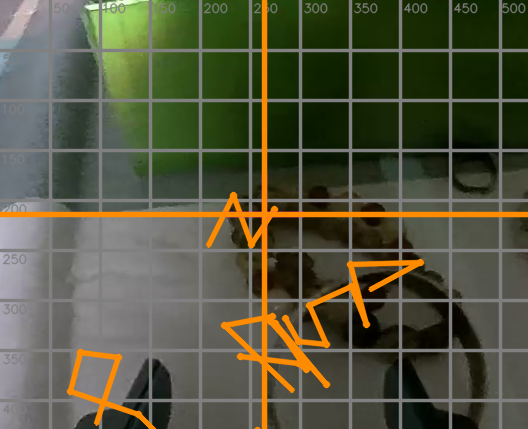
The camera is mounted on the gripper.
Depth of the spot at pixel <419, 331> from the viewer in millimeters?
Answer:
142 mm
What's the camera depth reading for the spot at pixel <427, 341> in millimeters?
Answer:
139 mm
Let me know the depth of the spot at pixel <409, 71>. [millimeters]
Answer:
159 mm
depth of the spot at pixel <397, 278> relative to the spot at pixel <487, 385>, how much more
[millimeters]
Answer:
23 mm
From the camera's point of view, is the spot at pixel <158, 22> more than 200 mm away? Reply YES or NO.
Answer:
NO
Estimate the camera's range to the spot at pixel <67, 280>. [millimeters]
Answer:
158 mm
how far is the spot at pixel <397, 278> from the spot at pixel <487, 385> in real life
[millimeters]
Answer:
43 mm
